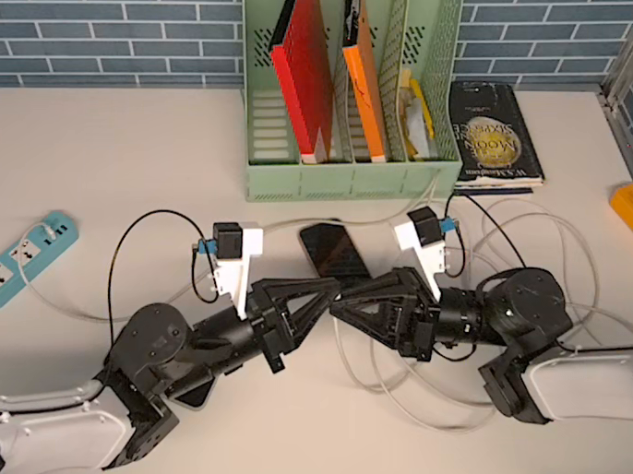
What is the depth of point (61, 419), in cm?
54.8
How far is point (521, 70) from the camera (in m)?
1.26
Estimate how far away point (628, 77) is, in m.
1.25
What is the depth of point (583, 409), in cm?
61.6
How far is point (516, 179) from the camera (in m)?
1.08
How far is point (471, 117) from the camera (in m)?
1.17
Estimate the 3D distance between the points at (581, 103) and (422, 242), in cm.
70.1
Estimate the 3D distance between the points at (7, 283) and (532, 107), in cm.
92.5
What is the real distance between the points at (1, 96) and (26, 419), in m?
0.83
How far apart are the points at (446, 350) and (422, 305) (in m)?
0.08
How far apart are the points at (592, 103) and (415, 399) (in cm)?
67.1
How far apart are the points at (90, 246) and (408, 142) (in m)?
0.53
